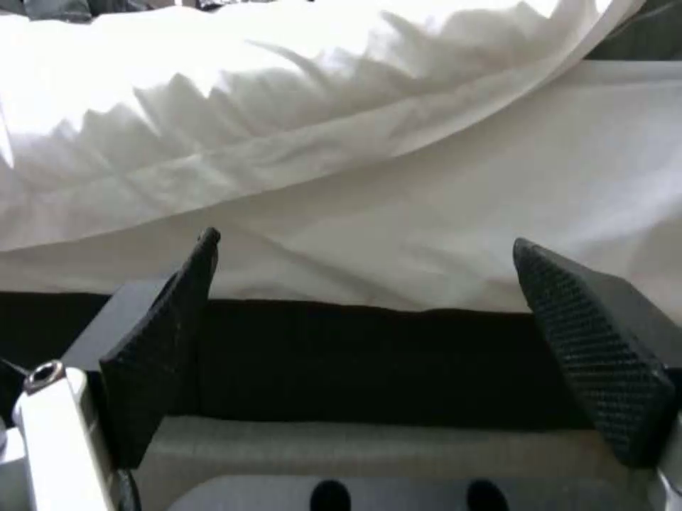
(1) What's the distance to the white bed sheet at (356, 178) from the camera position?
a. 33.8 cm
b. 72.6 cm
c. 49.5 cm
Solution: a.
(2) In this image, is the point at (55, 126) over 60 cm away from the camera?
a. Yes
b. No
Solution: b.
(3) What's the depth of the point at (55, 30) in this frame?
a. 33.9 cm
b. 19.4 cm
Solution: a.
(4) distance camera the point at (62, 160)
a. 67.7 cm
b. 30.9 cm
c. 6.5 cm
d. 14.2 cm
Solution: b.
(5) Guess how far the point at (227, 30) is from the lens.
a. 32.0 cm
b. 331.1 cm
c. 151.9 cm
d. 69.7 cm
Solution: a.
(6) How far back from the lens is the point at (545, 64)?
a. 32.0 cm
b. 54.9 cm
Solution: a.
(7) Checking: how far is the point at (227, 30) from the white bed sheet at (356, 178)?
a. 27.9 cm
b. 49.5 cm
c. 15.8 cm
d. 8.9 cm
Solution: c.
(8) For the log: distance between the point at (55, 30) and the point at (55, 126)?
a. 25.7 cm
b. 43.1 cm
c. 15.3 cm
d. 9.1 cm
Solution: d.
